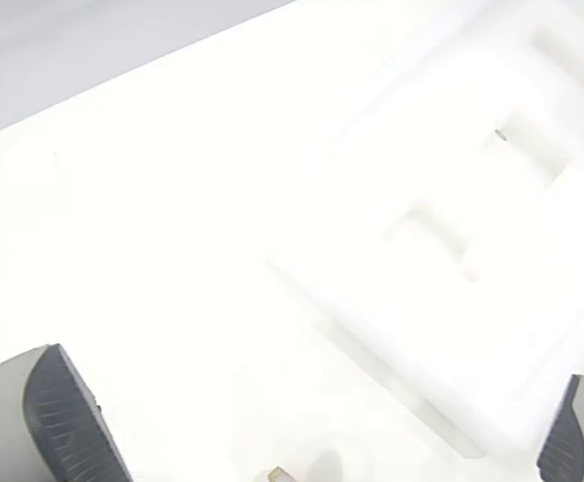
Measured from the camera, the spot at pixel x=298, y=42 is 37.4 centimetres away.
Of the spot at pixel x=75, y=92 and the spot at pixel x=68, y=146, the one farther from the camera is the spot at pixel x=75, y=92.
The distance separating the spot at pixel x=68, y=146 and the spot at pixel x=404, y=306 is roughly 22.8 centimetres.
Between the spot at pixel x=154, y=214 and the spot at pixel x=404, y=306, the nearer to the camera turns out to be the spot at pixel x=404, y=306.
